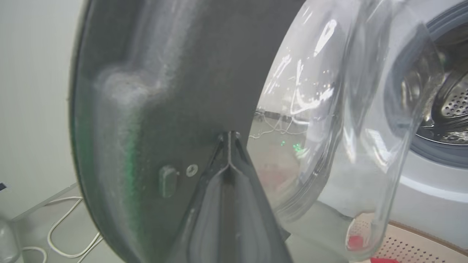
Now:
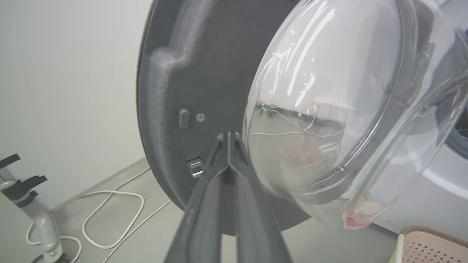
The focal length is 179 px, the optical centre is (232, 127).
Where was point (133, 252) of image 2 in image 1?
[102, 259]
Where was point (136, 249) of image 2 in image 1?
[106, 256]
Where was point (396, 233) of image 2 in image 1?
hidden
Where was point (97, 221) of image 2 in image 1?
[63, 229]
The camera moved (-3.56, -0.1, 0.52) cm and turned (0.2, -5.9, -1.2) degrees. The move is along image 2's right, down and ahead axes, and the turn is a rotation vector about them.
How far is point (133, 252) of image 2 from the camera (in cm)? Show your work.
In image 1: (102, 259)
Lens distortion: too large to triangulate
Depth by eye ≈ 60.1 cm
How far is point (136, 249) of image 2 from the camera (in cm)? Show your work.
In image 1: (106, 256)
Lens distortion: too large to triangulate
Depth by eye ≈ 61.0 cm
